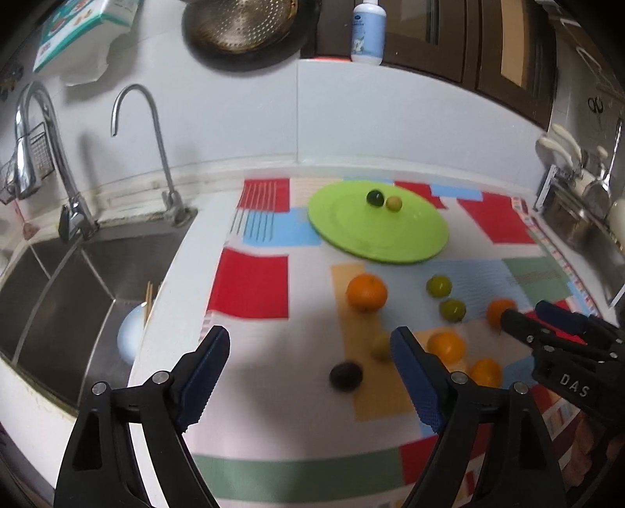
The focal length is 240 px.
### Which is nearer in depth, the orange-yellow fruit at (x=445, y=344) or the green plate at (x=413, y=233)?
orange-yellow fruit

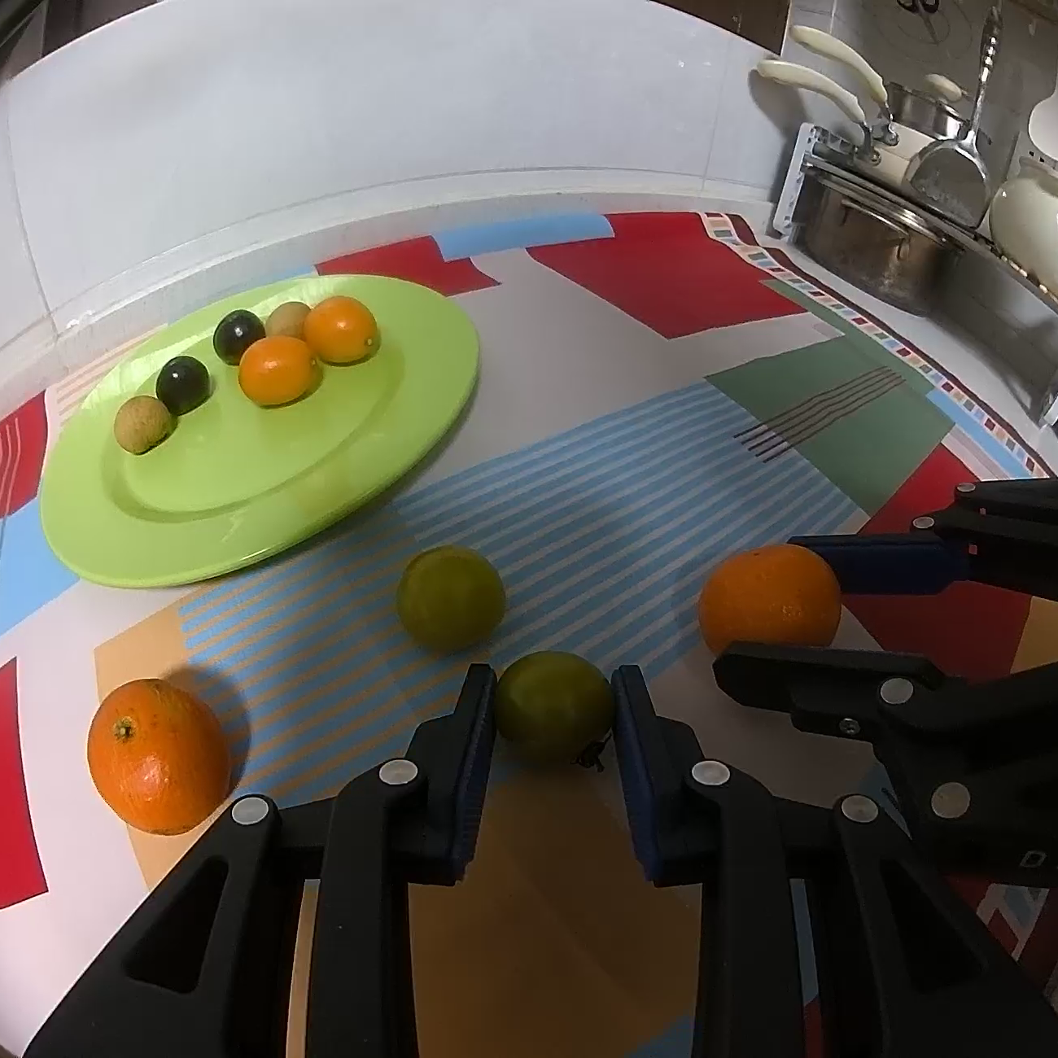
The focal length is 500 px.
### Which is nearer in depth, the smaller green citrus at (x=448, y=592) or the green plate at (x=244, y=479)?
smaller green citrus

